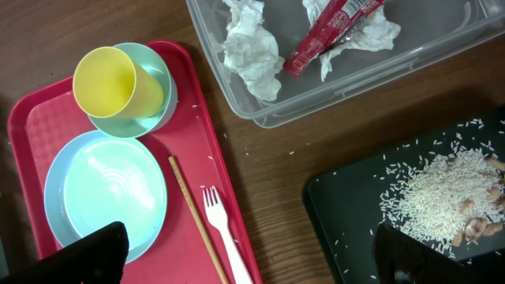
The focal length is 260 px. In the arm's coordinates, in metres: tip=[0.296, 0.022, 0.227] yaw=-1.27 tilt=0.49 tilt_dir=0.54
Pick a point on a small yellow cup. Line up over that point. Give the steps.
Small yellow cup: at (118, 91)
Spot straight below the gripper: (274, 177)
Error right in the image ≈ -0.189 m
Error up in the image ≈ 0.106 m
Image right, in the arm's axes = (cos(yaw), sin(yaw)) = (cos(-1.27), sin(-1.27)) = (0.296, -0.955)
Image up, in the arm's axes = (-sin(yaw), cos(yaw)) = (0.955, 0.296)
Move = error right × image right + error up × image up = -0.189 × (0.296, -0.955) + 0.106 × (0.955, 0.296) = (0.045, 0.212) m
Target = tip + move = (0.296, 0.022) + (0.045, 0.212) = (0.341, 0.234) m
Length of the move = √(0.045² + 0.212²) = 0.217 m
Lined up before the move (within 0.02 m)? 0.217 ≥ 0.02, so no
